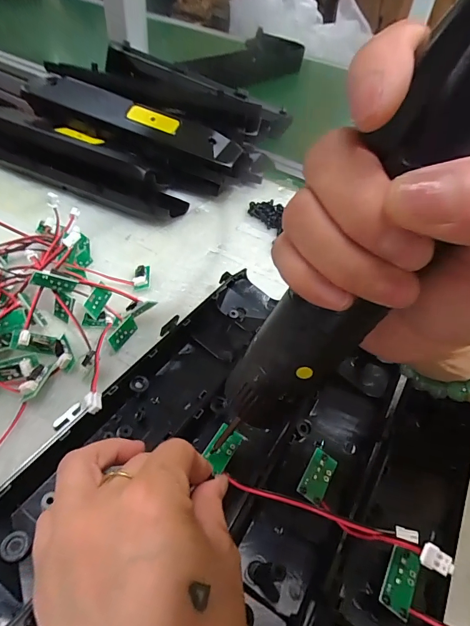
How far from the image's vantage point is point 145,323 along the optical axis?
1.021ft

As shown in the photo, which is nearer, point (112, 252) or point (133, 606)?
point (133, 606)

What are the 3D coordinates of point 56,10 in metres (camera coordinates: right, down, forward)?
(-0.770, -1.306, 1.638)

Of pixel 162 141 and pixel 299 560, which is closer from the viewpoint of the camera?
pixel 299 560

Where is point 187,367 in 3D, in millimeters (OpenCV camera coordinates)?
(-36, 40, 283)

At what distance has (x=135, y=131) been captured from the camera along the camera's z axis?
1.411 ft

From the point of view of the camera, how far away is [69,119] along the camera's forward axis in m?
0.44

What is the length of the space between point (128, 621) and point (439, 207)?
150 mm

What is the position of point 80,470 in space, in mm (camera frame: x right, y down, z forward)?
(-68, 69, 168)

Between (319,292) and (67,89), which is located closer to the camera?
(319,292)

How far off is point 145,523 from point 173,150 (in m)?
0.39

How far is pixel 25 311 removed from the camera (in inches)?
11.02

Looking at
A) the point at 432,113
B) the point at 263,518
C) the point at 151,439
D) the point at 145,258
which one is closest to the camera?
the point at 432,113

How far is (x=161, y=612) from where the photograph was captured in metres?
0.12

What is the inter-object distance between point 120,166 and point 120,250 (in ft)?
0.32

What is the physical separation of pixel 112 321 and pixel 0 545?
15.8 centimetres

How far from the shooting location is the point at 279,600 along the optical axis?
195 millimetres

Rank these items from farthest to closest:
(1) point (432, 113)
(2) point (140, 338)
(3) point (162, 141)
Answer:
(3) point (162, 141), (2) point (140, 338), (1) point (432, 113)

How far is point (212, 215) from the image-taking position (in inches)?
17.09

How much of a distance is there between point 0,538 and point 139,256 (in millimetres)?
247

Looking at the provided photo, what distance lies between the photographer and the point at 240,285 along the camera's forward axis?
337mm

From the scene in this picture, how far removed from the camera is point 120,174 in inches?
15.81

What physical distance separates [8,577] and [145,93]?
512 millimetres
